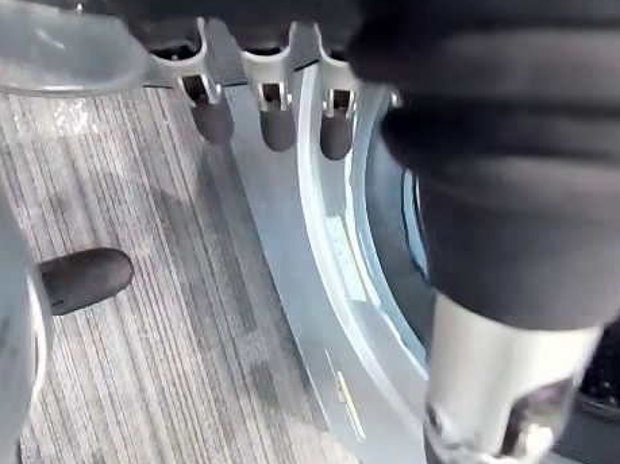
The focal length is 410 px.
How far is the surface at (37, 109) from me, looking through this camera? 535 millimeters
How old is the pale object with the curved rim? The photo doesn't show how old it is, so I can't tell.
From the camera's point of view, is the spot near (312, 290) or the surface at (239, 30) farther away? the spot near (312, 290)
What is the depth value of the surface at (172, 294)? 587 millimeters
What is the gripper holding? Nothing that can be seen
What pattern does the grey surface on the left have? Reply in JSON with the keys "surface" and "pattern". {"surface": "grey surface on the left", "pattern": "thin streaky stripes"}
